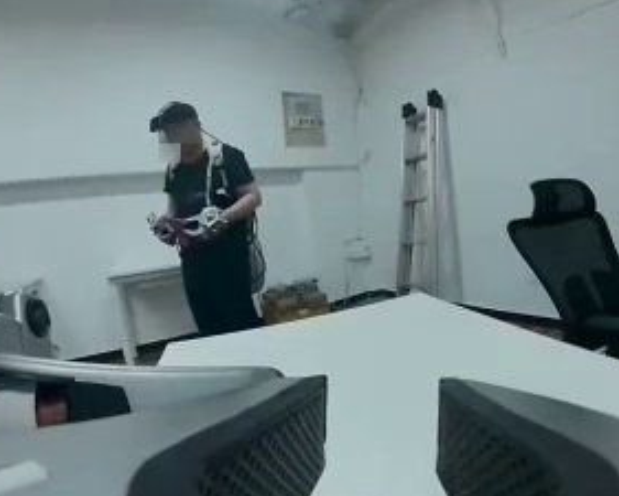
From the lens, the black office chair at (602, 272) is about 2.9 ft away.
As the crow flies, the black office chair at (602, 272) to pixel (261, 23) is 10.4 ft.
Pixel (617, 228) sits 4.4 ft from the camera.
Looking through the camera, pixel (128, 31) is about 7.4 ft away.
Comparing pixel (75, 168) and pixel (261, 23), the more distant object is pixel (261, 23).
